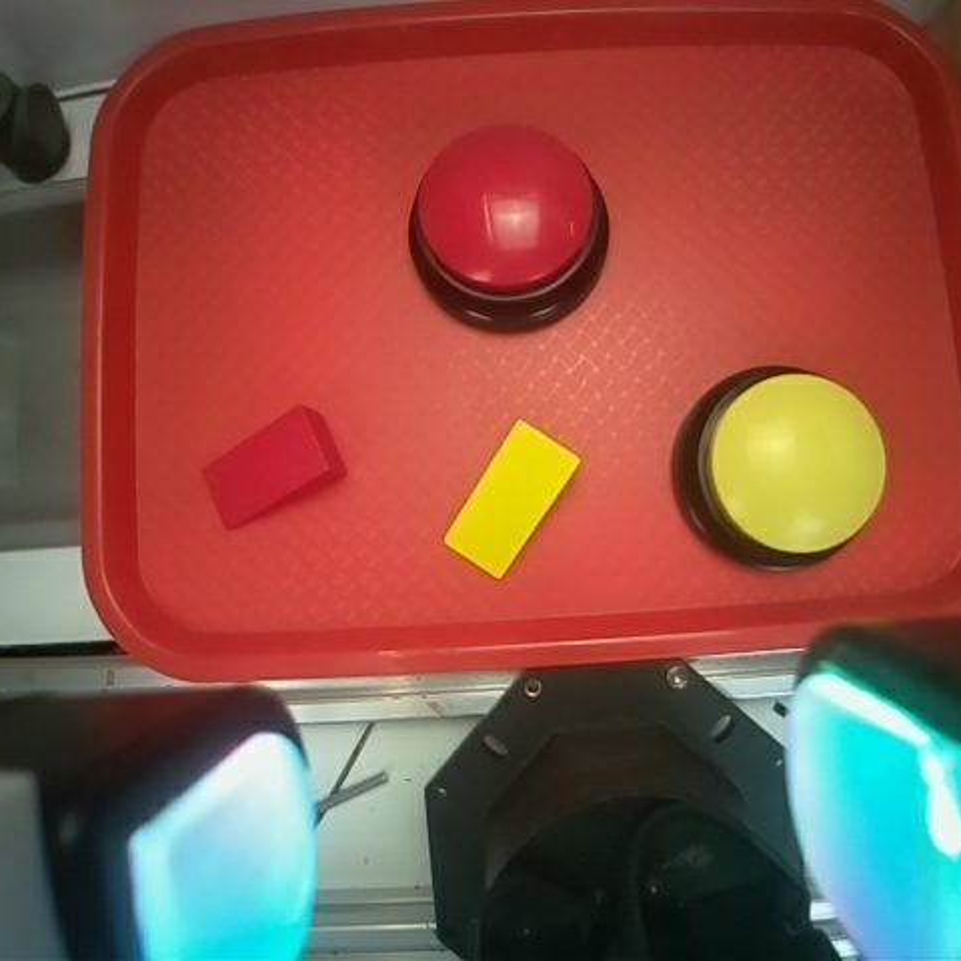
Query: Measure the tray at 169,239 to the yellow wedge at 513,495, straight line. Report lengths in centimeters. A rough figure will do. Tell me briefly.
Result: As the crow flies, the tray at 169,239 to the yellow wedge at 513,495 is 20cm.
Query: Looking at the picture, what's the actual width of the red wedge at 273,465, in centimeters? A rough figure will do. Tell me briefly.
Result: To grasp the red wedge at 273,465, the gripper must open about 3cm.
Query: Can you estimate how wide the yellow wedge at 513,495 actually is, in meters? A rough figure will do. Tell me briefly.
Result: Side to side, the width of the yellow wedge at 513,495 is about 0.03m.
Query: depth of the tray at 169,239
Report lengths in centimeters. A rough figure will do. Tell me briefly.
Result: The distance between the lens and the tray at 169,239 is 29cm.
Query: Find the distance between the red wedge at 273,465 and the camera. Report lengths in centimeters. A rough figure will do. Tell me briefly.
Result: Measured from the camera, the red wedge at 273,465 is 27cm away.
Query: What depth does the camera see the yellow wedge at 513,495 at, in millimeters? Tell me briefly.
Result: The depth of the yellow wedge at 513,495 is 270mm.
